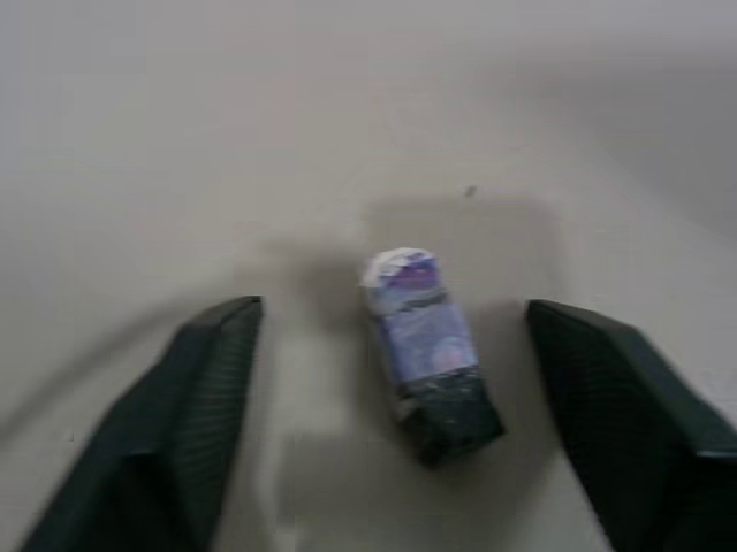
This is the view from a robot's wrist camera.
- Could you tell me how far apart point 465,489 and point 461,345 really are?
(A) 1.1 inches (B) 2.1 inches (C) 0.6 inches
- (A)
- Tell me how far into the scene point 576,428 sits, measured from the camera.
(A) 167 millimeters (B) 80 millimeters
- (B)
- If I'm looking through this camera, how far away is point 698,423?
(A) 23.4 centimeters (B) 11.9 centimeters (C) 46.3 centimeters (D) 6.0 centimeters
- (D)
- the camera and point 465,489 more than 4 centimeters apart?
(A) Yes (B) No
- (A)
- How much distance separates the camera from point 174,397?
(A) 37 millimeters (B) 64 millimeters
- (B)
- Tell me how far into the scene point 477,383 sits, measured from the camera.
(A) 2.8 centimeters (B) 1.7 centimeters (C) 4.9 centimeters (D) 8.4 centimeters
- (D)
